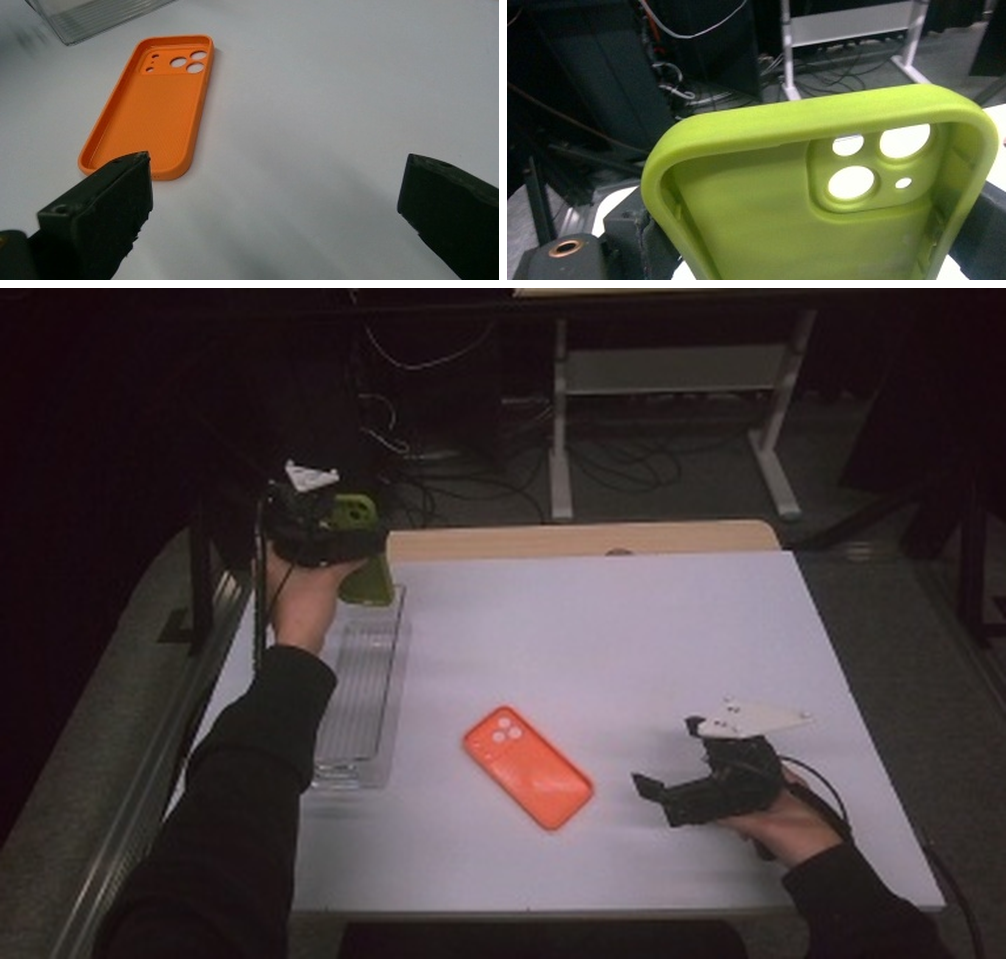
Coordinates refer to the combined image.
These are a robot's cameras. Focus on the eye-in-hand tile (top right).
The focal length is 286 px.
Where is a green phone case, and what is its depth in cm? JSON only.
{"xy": [796, 242], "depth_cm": 8.0}
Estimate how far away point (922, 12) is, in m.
1.521
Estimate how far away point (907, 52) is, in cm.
167.6
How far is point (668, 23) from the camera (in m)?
1.401
